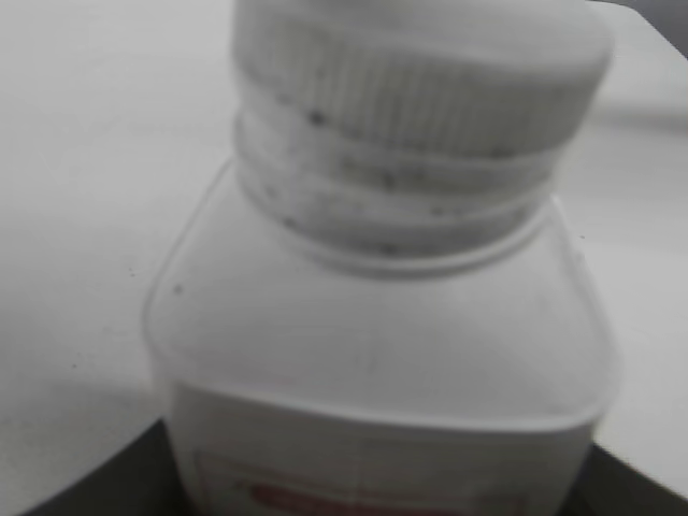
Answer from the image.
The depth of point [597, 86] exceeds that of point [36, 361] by 17.2 cm.
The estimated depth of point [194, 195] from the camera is 20.0 cm.
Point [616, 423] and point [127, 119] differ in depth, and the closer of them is point [616, 423].
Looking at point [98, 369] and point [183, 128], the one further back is point [183, 128].
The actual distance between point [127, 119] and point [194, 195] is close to 5.8 cm.
